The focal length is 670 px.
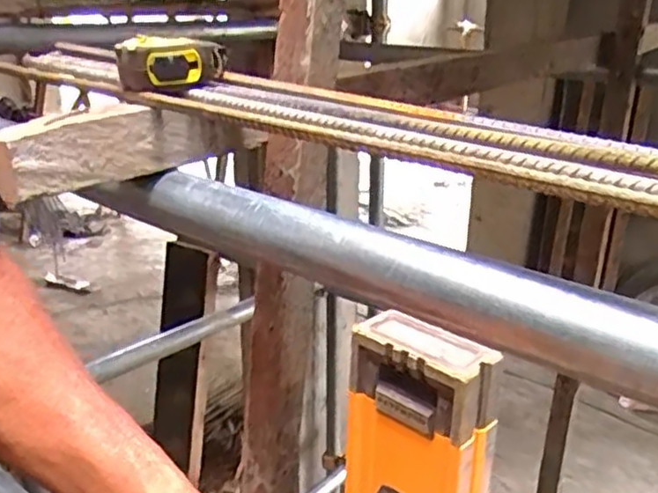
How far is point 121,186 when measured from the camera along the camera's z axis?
0.54 meters

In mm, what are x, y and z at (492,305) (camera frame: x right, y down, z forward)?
(86, 31, 351)

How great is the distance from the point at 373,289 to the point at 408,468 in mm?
138

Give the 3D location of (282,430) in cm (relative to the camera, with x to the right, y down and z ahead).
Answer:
(-4.5, 17.7, 65.3)

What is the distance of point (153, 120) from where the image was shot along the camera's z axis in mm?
509

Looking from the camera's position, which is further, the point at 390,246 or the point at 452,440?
the point at 390,246

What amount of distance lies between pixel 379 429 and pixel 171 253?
1885 millimetres

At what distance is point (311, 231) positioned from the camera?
42.6 cm

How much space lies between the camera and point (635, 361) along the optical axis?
0.30m

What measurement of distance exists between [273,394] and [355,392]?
35.4 cm

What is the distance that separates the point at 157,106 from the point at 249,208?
0.359 ft

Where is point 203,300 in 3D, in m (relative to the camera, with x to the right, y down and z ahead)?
(-0.381, 0.164, 2.058)

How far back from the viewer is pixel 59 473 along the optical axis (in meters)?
0.35

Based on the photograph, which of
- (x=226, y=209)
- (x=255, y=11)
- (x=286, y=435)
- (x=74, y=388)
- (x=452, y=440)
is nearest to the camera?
(x=452, y=440)

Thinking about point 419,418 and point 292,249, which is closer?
point 419,418

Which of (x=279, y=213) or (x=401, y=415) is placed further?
(x=279, y=213)

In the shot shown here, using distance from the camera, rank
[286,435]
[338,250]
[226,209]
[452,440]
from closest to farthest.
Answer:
[452,440]
[338,250]
[226,209]
[286,435]

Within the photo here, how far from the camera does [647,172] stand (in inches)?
11.30

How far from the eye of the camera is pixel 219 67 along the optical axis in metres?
0.53

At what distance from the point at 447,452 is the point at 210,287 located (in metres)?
1.86

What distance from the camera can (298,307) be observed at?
626mm

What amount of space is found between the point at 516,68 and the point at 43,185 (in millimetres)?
665

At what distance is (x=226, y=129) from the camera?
0.56m
